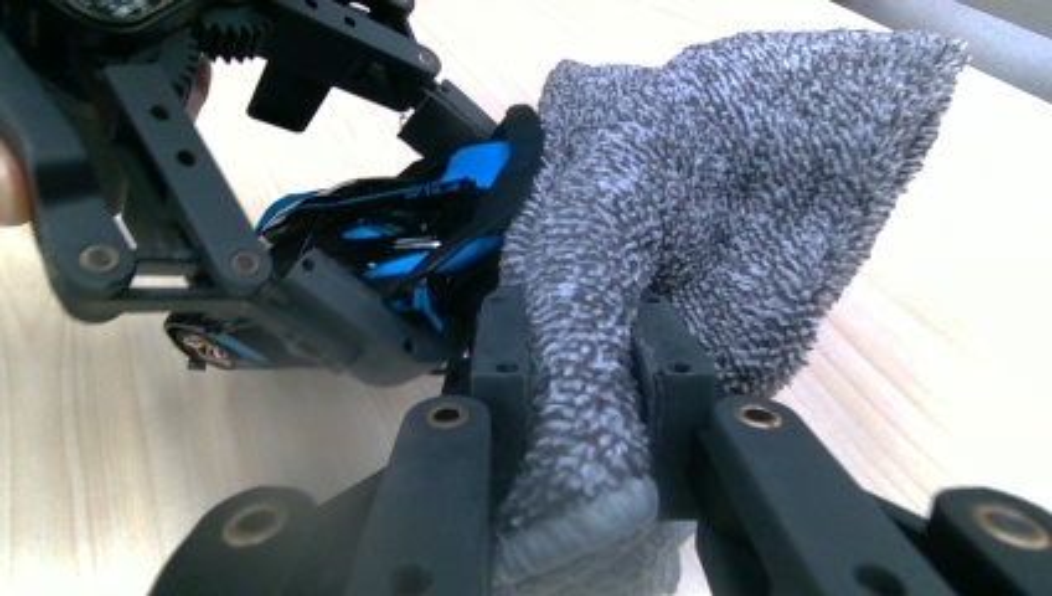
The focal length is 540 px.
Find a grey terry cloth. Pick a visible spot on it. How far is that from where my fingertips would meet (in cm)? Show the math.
Where the fingertips would meet: at (567, 328), depth ≈ 11.2 cm
Grey terry cloth: at (733, 157), depth ≈ 10.5 cm
Forward = object depth - fingertip depth = 10.5 - 11.2 = -0.7 cm
Right of the fingertips ≈ 3.2 cm
Down from the fingertips ≈ -3.4 cm
Straight-line distance = √(forward² + right² + down²) = √((-0.7)² + 3.2² + (-3.4)²) = 4.7 cm
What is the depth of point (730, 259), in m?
0.109
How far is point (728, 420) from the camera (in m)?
0.069
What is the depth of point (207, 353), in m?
0.173
